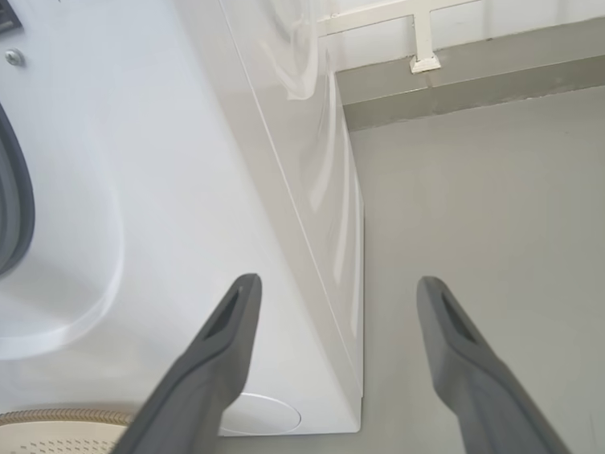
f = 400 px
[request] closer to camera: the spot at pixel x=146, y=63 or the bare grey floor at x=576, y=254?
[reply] Looking at the spot at pixel x=146, y=63 and the bare grey floor at x=576, y=254, the camera sits closer to the spot at pixel x=146, y=63.
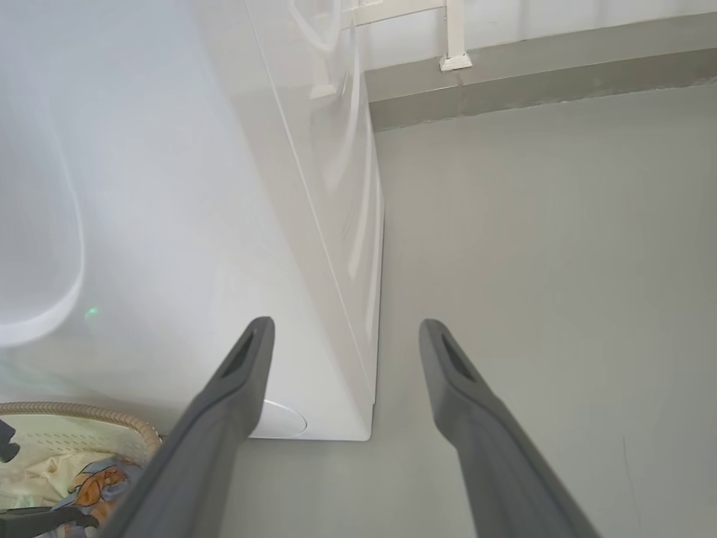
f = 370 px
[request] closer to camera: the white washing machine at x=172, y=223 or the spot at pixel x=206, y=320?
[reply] Looking at the white washing machine at x=172, y=223 and the spot at pixel x=206, y=320, the camera sits closer to the white washing machine at x=172, y=223.
